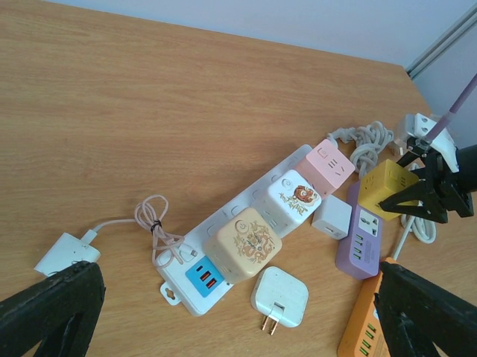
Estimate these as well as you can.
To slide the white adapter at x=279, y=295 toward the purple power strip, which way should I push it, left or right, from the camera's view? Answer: right
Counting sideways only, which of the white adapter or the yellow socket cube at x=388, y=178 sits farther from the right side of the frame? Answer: the white adapter
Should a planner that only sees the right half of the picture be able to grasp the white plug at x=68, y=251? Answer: no
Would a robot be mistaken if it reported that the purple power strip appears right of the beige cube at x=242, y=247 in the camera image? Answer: no
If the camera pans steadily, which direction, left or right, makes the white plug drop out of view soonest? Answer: right
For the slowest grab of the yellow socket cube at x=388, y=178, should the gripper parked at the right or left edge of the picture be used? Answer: left
